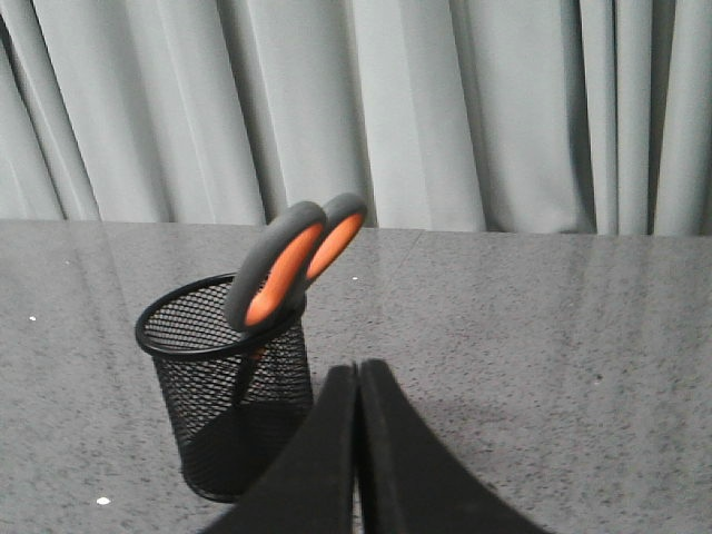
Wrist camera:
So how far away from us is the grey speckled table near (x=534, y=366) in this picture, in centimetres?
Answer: 37.4 centimetres
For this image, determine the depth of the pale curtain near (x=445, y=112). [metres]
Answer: 0.589 metres
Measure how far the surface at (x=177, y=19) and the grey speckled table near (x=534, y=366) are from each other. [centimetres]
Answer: 53.5 centimetres
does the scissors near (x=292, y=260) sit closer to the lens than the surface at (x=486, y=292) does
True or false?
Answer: true
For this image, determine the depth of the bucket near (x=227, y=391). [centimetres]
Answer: 25.8 centimetres
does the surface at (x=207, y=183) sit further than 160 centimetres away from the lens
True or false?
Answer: false
